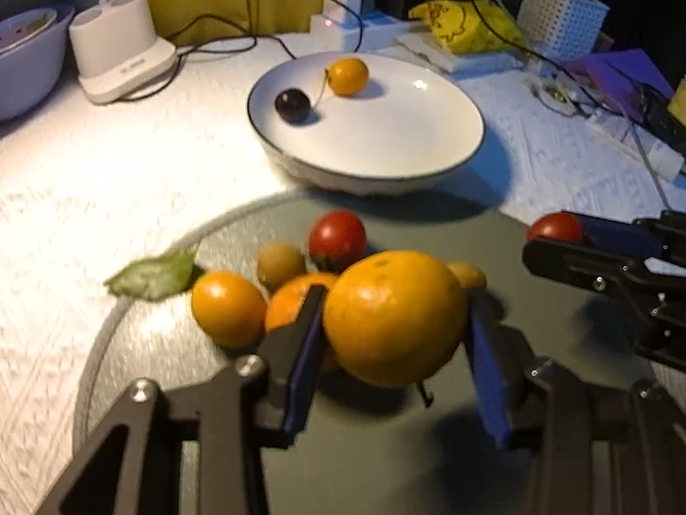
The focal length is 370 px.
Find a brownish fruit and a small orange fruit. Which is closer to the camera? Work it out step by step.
Brownish fruit: pixel (280, 265), depth ≈ 16.1 cm
Small orange fruit: pixel (348, 76), depth ≈ 29.4 cm
Compare the depths: 16.1 < 29.4
Closer: brownish fruit
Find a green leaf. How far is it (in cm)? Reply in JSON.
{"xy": [152, 277], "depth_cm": 16.3}
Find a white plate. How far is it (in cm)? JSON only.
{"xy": [426, 152], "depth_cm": 27.5}
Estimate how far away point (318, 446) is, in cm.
12.9
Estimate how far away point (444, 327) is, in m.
0.097
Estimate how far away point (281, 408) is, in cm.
6.8
